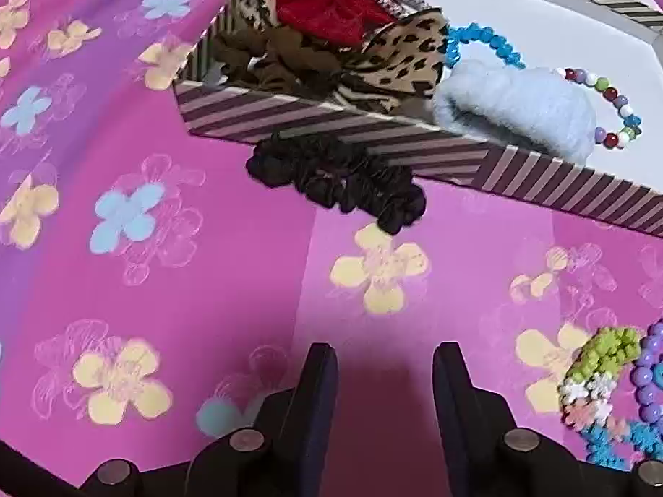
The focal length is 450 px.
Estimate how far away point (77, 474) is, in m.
0.13
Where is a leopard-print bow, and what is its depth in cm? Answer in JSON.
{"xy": [398, 58], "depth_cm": 21.5}
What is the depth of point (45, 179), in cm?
17.4
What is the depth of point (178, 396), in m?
0.15
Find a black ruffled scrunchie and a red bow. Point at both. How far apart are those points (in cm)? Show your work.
Black ruffled scrunchie: pixel (337, 180), depth ~ 19.3 cm
Red bow: pixel (326, 3), depth ~ 21.7 cm
Gap in the image plane ~ 10.4 cm
Depth gap = 21.7 - 19.3 = 2.4 cm
Straight-line distance = sqrt(gap in the image plane**2 + depth gap**2) = sqrt(10.4**2 + 2.4**2) = 10.7 cm
